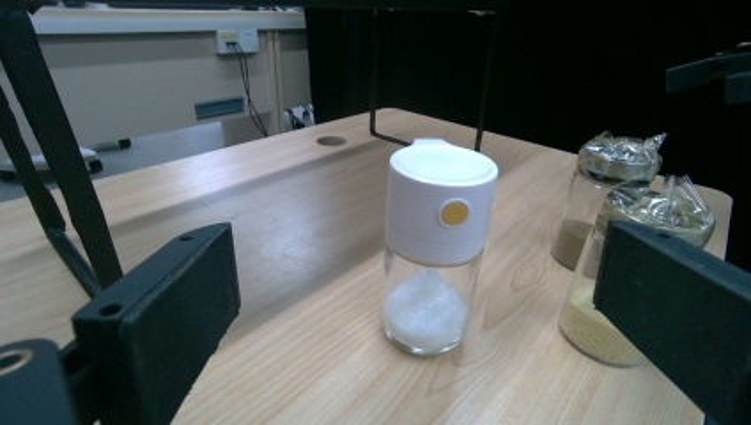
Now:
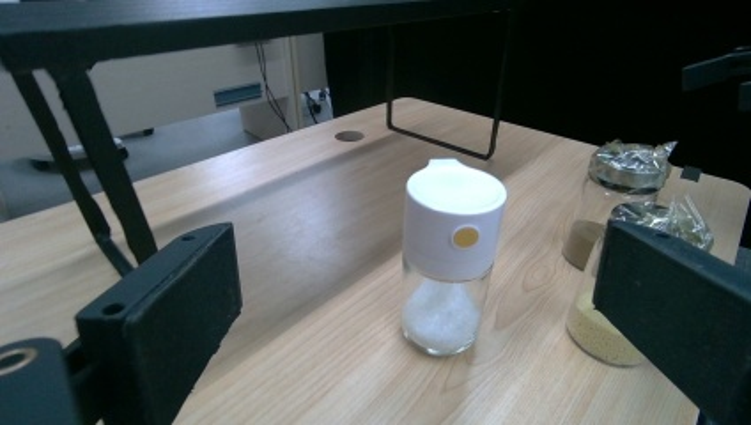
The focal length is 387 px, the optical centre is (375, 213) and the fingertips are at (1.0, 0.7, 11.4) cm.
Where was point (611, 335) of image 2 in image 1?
[608, 334]
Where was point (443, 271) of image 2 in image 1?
[430, 254]
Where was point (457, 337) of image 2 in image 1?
[444, 333]
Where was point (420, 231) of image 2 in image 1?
[405, 207]
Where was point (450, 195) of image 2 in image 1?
[437, 168]
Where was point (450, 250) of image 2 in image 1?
[438, 228]
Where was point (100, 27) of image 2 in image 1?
out of view
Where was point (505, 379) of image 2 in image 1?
[497, 380]
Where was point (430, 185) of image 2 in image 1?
[415, 158]
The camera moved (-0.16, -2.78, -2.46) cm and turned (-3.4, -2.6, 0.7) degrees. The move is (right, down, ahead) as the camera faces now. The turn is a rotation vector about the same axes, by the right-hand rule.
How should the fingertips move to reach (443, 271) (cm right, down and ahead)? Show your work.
Same point in image 1: (430, 254)
Lens distortion: small
With the camera's turn undone = (430, 254) rotated by (3.4, 2.6, -0.7) degrees = (448, 230)
Shift in y = 230 - 271 = -41 px
Pixels from centre = 230 - 213 = 17 px
Depth = (focal length · move down - pixels from centre · move ahead) / shift = (387 · (-2.78) - 17 · (-2.46)) / (-41) = (-1075.86 - (-41.82)) / (-41) = -1034.04 / (-41) = 25.2 cm
Right of the camera = (x - centre x) · depth / focal length = (443 - 375) · 25.2 / 387 = 4.4 cm
Down from the camera = (y - centre y) · depth / focal length = (271 - 213) · 25.2 / 387 = 3.8 cm
From the fingertips = (right, down, depth) - fingertips = (4.4, 3.8, 25.2) - (1.0, 0.7, 11.4) = (3.4, 3.1, 13.8) cm
Would the fingertips close on that exact spot? no
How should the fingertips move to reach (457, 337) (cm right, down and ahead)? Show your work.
Same point in image 1: (444, 333)
Lens distortion: small
With the camera's turn undone = (444, 333) rotated by (3.4, 2.6, -0.7) degrees = (462, 308)
Shift in y = 308 - 337 = -29 px
Pixels from centre = 308 - 213 = 95 px
Depth = (focal length · move down - pixels from centre · move ahead) / shift = (387 · (-2.78) - 95 · (-2.46)) / (-29) = (-1075.86 - (-233.7)) / (-29) = -842.16 / (-29) = 29.0 cm
Right of the camera = (x - centre x) · depth / focal length = (457 - 375) · 29.0 / 387 = 6.1 cm
Down from the camera = (y - centre y) · depth / focal length = (337 - 213) · 29.0 / 387 = 9.3 cm
From the fingertips = (right, down, depth) - fingertips = (6.1, 9.3, 29.0) - (1.0, 0.7, 11.4) = (5.1, 8.6, 17.6) cm
Would the fingertips close on that exact spot? no
